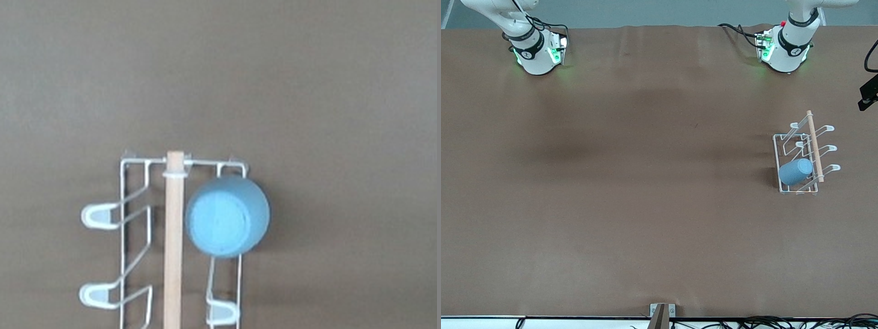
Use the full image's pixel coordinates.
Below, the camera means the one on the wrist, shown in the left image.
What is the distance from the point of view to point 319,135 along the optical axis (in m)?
0.64

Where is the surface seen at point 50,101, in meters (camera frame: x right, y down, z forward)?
(-0.180, -0.066, 0.634)

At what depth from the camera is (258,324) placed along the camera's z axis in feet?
2.12

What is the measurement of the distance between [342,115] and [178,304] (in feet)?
0.95

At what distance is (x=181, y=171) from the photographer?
462 mm

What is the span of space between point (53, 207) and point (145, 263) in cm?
11.8

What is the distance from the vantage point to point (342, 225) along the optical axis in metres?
0.64

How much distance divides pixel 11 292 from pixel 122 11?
33.0 cm

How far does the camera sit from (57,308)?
0.64 metres

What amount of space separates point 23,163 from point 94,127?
8.7 centimetres

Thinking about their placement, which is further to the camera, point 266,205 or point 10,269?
point 10,269

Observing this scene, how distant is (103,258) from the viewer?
25.25 inches

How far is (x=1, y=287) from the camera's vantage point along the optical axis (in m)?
0.64

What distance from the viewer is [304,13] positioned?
63.3 centimetres

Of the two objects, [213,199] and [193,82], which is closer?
[213,199]

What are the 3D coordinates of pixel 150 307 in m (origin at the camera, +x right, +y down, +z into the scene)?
(-0.077, 0.160, 0.643)

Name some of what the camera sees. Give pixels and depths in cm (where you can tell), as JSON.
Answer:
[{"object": "light-blue cup", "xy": [228, 219], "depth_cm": 47.3}, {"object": "white wire cup holder", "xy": [172, 292]}]

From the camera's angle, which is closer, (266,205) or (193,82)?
(266,205)
